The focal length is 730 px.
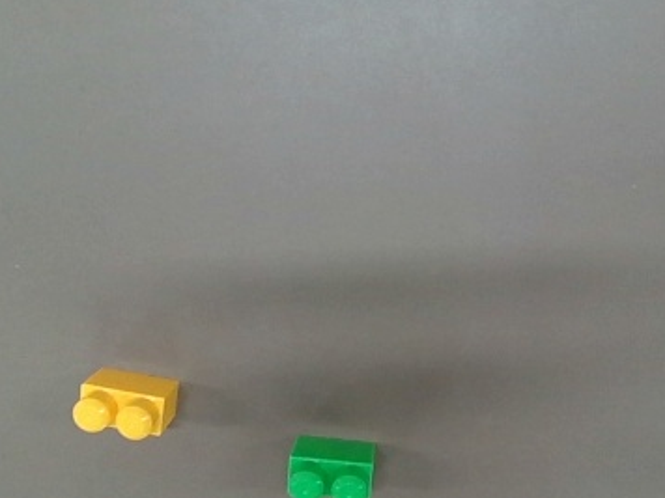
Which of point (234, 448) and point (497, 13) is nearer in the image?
point (497, 13)

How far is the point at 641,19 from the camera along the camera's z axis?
493 millimetres

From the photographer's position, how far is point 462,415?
558 mm

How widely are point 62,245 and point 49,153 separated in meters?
0.07

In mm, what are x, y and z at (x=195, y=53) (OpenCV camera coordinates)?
(-97, -139, 524)

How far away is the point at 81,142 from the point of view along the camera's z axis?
0.54 metres

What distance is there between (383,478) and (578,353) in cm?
18.3

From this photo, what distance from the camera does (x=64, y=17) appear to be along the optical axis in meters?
0.53

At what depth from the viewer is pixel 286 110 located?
526mm

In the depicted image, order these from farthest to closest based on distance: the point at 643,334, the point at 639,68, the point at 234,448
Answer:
the point at 234,448
the point at 643,334
the point at 639,68

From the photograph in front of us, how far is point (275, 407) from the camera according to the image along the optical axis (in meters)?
0.57

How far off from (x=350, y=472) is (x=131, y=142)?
0.955 ft

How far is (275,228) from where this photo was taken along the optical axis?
0.54 metres

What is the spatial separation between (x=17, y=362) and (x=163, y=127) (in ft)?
0.73

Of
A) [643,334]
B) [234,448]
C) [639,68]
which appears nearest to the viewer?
[639,68]

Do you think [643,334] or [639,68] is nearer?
[639,68]

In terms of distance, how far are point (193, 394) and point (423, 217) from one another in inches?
8.94

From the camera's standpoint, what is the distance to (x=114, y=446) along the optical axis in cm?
58.7

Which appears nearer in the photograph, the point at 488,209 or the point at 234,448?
the point at 488,209

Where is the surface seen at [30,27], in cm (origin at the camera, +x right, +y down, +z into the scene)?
(-21.4, -15.8, 53.1)

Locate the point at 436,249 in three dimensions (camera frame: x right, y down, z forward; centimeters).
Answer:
(7.7, 0.0, 53.6)

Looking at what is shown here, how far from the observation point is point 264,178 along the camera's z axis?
53.7 cm

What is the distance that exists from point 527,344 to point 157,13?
36.2 centimetres
